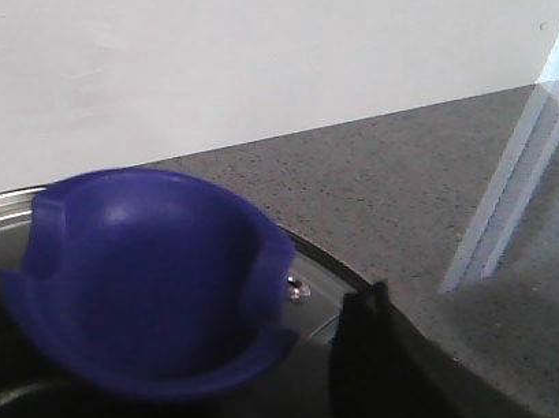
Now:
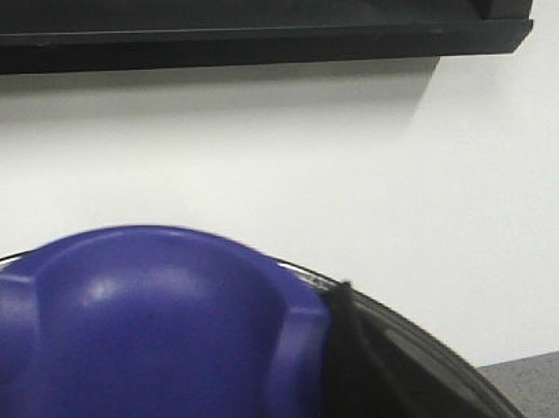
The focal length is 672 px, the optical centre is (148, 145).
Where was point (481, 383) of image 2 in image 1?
moved
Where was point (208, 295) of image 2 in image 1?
moved
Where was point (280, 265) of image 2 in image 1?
moved
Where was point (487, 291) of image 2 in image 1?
[320, 40]
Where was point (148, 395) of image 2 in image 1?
moved
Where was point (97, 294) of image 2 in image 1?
moved
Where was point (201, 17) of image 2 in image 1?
out of view
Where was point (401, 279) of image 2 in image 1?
[227, 21]
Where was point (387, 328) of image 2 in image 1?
on the gripper
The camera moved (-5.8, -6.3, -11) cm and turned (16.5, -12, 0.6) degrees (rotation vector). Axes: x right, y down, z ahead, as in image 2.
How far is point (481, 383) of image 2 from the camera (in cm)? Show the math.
Same point in image 1: it moved, so can't triangulate
Estimated depth ≈ 15.3 cm
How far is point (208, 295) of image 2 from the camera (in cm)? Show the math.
Same point in image 1: it moved, so can't triangulate
Estimated depth ≈ 11.8 cm
